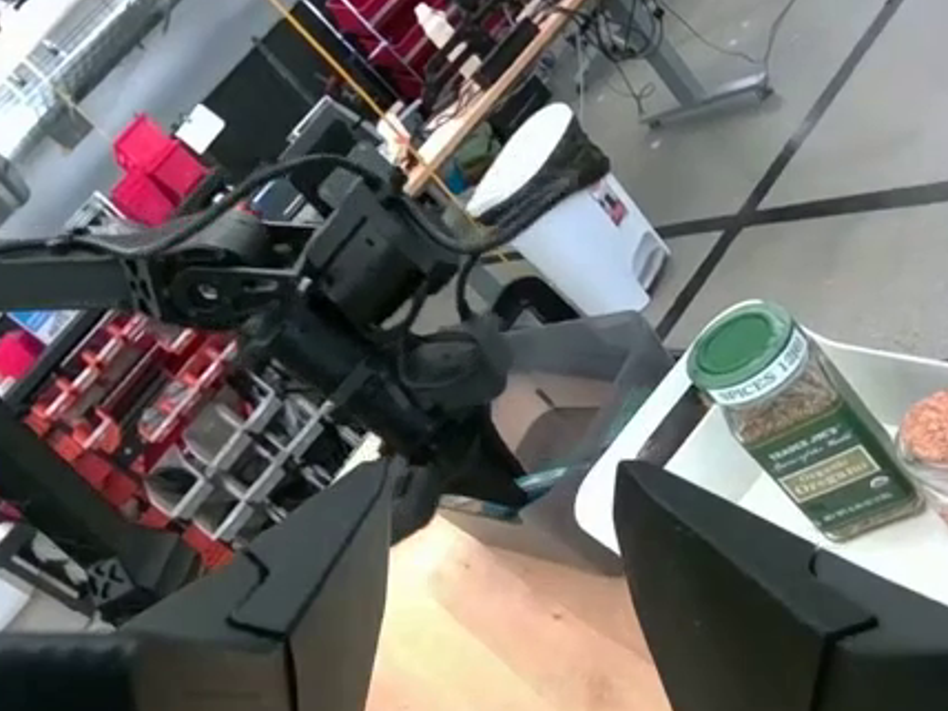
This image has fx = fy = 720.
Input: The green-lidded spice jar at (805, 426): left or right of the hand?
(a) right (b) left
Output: (a)
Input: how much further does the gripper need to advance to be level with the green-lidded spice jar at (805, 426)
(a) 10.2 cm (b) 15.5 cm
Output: (b)
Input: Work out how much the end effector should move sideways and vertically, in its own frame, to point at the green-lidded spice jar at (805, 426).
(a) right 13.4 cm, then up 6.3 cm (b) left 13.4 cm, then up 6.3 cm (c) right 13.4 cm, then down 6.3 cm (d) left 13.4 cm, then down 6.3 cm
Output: (c)
